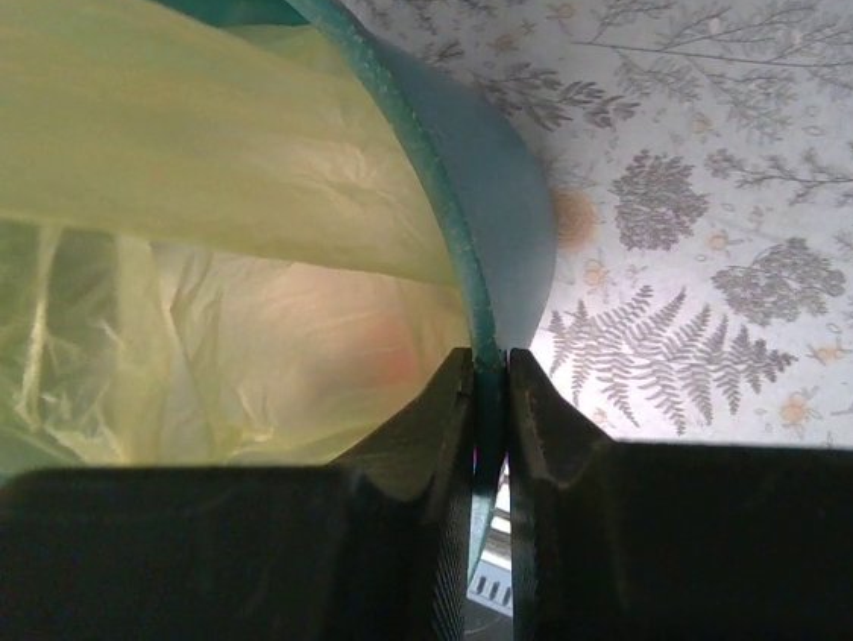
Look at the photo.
(1) Is the trash bag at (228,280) less than 10 inches away from the gripper tips or not? Format: JSON
Solution: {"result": true}
